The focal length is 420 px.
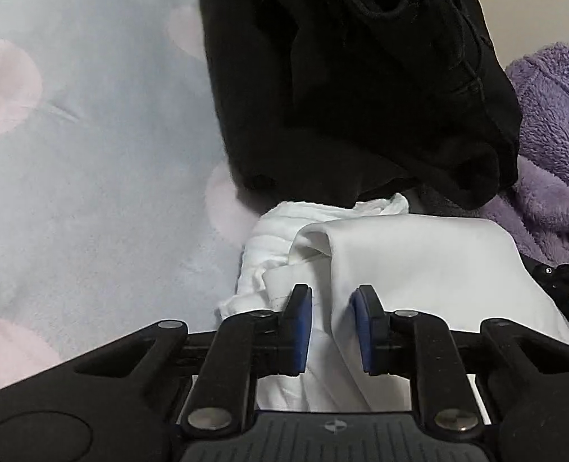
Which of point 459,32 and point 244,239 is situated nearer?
point 459,32

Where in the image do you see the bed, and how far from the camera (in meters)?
[23,170], 0.168 meters

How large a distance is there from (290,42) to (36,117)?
15.2 centimetres

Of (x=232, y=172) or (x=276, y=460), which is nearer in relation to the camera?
(x=276, y=460)

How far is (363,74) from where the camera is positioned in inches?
7.84

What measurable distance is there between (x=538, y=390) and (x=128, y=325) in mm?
159

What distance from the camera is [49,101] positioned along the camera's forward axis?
7.53 inches

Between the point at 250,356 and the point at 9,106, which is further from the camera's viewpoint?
the point at 9,106

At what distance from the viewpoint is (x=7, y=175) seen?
0.532 feet

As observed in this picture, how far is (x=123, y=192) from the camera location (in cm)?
20.0

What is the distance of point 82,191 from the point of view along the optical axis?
18.6 centimetres

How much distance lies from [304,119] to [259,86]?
4.0 cm

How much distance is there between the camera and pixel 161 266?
19.6 centimetres

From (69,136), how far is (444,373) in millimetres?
199

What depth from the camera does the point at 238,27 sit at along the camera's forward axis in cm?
26.1

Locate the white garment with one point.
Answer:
[404, 265]

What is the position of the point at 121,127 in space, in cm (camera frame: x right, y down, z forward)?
(-9.2, -5.6, 21.6)

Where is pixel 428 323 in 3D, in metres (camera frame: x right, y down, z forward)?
(0.035, 0.023, 0.098)

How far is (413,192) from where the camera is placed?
307mm
